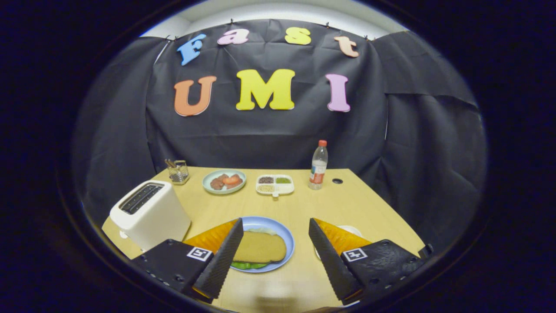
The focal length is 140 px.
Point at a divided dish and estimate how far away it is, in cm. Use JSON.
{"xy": [275, 184], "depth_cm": 60.8}
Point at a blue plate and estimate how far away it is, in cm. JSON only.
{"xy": [284, 232], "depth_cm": 32.3}
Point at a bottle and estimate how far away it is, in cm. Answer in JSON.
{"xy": [319, 165], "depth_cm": 55.3}
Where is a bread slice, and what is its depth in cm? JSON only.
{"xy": [260, 247], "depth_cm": 26.0}
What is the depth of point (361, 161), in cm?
95.7
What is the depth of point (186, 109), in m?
0.70
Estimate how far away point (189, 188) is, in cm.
52.1
